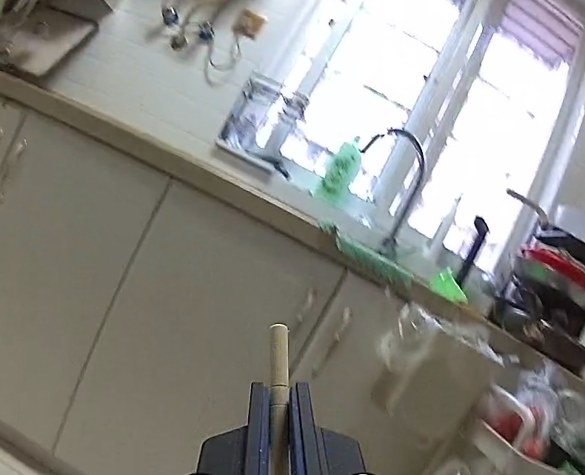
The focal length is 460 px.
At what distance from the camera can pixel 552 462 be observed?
2.155 ft

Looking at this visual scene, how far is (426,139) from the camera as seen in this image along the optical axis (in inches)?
61.31

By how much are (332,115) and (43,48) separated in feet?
3.39

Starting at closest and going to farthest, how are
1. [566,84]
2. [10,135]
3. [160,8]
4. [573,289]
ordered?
[10,135] → [573,289] → [160,8] → [566,84]

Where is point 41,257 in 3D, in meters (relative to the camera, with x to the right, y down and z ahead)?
(-0.528, 0.032, 0.860)

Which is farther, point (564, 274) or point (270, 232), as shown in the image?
point (564, 274)

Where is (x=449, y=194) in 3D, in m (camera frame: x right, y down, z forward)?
(0.564, -0.163, 1.568)

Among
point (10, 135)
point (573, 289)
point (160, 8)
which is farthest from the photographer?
point (160, 8)

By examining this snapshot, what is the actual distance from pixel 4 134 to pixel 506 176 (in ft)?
5.36

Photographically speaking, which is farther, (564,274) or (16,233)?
(564,274)

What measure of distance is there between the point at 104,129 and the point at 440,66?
49.36 inches

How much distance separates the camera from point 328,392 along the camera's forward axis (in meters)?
0.87

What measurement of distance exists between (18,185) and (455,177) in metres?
1.38

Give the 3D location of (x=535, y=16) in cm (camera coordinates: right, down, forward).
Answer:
(108.0, -100.3, 164.4)

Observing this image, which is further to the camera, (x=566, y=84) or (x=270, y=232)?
(x=566, y=84)

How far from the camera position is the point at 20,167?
0.86 metres

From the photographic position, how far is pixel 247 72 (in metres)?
1.44

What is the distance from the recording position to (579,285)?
3.632ft

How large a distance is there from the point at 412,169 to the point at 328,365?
87.0 cm

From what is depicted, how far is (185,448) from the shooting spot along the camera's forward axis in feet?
2.84

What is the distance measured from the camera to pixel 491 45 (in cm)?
161.4

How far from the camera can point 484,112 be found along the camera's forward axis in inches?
62.94

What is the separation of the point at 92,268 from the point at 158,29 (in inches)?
37.94
